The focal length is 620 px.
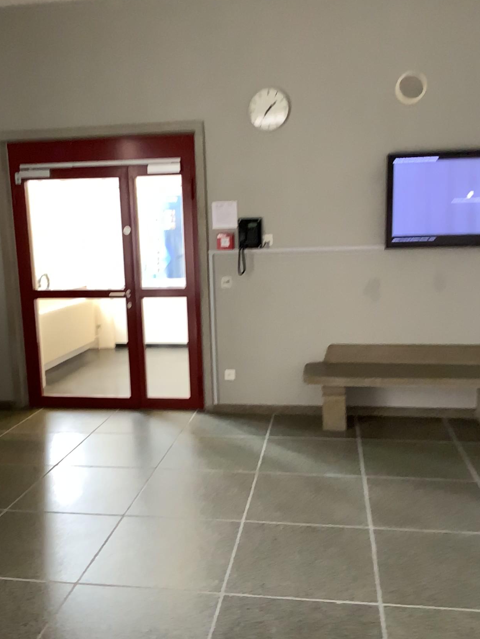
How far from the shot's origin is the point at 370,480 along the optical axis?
154 inches

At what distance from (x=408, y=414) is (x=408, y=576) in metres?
2.25

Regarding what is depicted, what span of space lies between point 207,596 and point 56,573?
0.76 m

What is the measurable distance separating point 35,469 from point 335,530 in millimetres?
2100

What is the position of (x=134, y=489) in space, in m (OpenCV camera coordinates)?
(-0.66, 1.06, 3.85)

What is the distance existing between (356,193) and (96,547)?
3.32 metres

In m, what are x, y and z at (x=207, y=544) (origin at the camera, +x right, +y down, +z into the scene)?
(-0.17, 1.15, 3.16)

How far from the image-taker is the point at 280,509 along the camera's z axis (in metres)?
3.54

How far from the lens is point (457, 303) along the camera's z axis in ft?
16.5

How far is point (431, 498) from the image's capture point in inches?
143

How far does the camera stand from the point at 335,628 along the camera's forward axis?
2487 mm

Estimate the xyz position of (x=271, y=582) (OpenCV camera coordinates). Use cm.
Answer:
(14, 120, 281)

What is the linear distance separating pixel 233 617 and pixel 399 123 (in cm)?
390

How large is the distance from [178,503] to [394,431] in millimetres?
1917

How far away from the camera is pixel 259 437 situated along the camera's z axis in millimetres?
4811

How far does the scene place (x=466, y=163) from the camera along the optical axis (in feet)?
15.7

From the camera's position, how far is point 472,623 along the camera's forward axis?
2509mm

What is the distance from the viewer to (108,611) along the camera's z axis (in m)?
2.63
